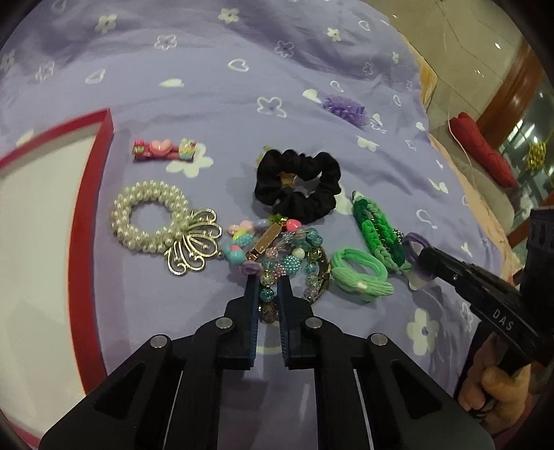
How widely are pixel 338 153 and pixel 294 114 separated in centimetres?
8.7

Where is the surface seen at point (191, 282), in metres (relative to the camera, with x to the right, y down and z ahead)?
(-0.047, 0.034, 0.123)

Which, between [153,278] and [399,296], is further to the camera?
[399,296]

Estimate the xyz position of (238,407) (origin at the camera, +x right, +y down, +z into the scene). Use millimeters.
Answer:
(-15, 97, 85)

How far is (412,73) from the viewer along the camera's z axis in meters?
0.46

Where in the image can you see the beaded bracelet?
(277, 262)

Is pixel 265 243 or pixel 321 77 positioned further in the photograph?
pixel 321 77

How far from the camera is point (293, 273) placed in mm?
144

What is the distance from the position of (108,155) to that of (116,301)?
14.0 centimetres

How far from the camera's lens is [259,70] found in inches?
12.10

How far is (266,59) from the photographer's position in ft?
1.06

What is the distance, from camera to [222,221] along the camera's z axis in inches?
6.02

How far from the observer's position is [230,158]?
18.7 centimetres

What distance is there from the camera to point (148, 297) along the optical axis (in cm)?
10.9

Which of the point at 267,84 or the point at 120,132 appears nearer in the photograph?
the point at 120,132

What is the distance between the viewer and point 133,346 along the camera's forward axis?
8.9cm

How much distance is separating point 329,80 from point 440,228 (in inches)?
15.54
